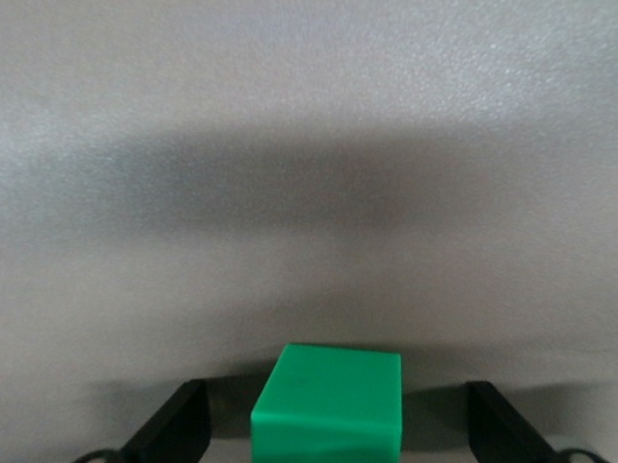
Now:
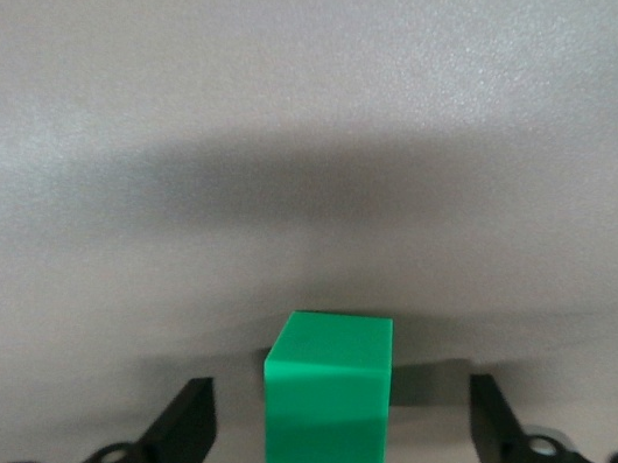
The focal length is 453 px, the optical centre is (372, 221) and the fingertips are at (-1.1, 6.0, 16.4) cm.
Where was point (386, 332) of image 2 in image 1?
[394, 372]
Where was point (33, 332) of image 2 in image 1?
out of view
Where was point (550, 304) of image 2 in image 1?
[564, 325]
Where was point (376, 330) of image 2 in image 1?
[383, 368]
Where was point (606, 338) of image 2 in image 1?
out of view
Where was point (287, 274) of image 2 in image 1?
[275, 291]
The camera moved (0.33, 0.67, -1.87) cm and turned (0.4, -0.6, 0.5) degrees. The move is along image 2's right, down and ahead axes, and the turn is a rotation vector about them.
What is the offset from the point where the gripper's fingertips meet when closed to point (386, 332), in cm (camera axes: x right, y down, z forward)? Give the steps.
Same point in image 1: (394, 372)
Lens distortion: small
With the camera's turn undone = (394, 372) rotated by (-0.4, 0.6, -0.5) degrees = (400, 375)
Parallax in y = 375 − 332 = 43 px
Pixels from centre = 375 − 221 = 154 px
Depth = (focal length × move down − pixels from centre × move ahead) ÷ parallax = (453 × 0.67 − 154 × (-1.87)) ÷ 43 = (303.51 − (-287.98)) ÷ 43 = 591.49 ÷ 43 = 13.8 cm
Right of the camera = (x − centre x) × depth ÷ focal length = (386 − 372) × 13.8 ÷ 453 = 0.4 cm
Down from the camera = (y − centre y) × depth ÷ focal length = (332 − 221) × 13.8 ÷ 453 = 3.4 cm
From the fingertips = (right, down, depth) − fingertips = (0.4, 3.4, 13.8) − (-1.1, 6.0, 16.4) = (1.5, -2.6, -2.6) cm
Between the fingers? no
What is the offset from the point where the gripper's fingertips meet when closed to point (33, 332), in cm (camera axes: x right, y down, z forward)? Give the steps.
Same point in image 1: out of view, so can't triangulate
Depth by eye ≈ 16.1 cm
Right of the camera ≈ -12.2 cm
Down from the camera ≈ 4.0 cm
From the fingertips = (right, down, depth) − fingertips = (-12.2, 4.0, 16.1) − (-1.1, 6.0, 16.4) = (-11.1, -2.0, -0.3) cm
Between the fingers? no
